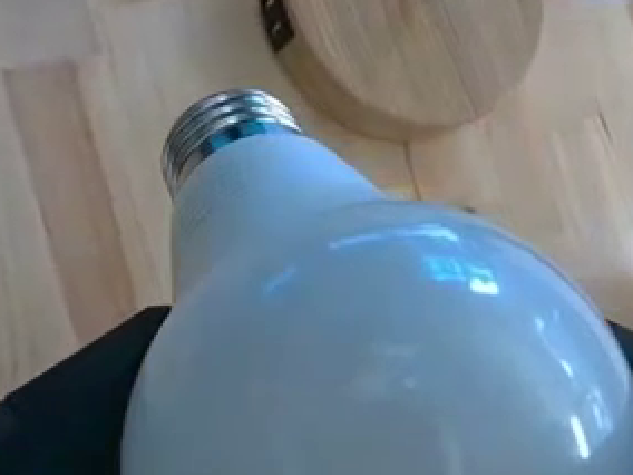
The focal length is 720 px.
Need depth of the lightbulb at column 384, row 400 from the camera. 6.4cm.
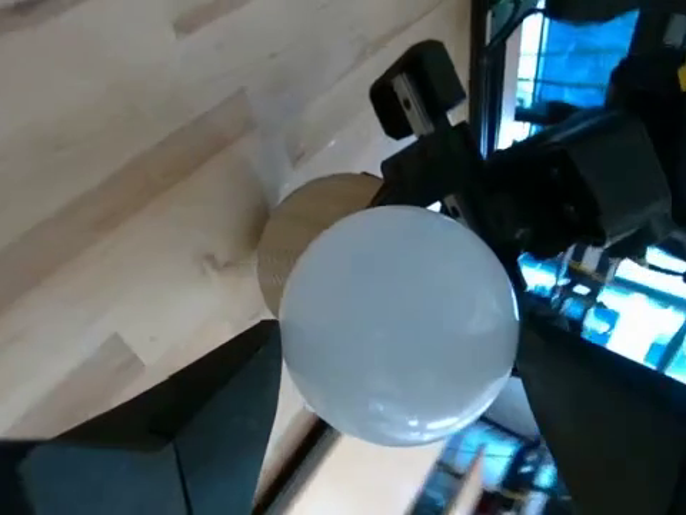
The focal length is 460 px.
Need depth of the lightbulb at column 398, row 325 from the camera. 9.9cm.
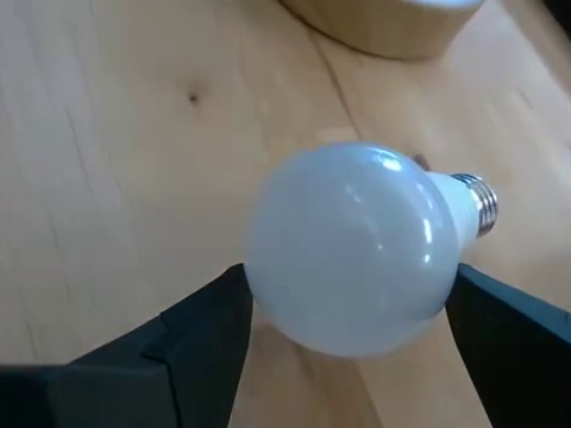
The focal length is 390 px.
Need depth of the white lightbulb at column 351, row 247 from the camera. 8.5cm.
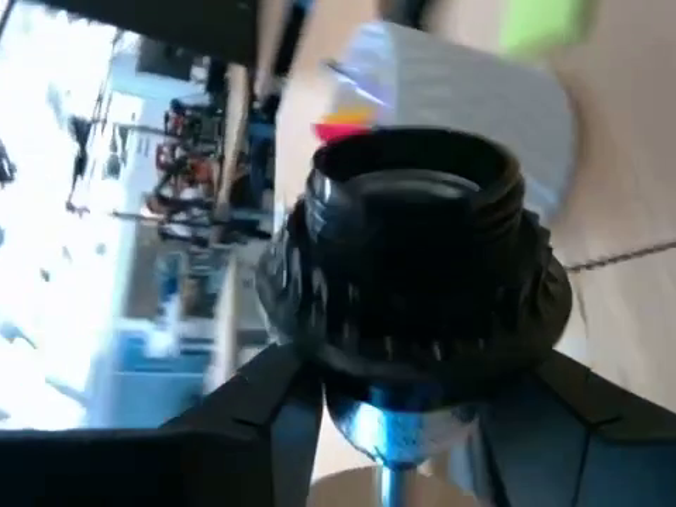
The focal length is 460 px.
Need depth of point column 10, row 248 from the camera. 397.3cm.
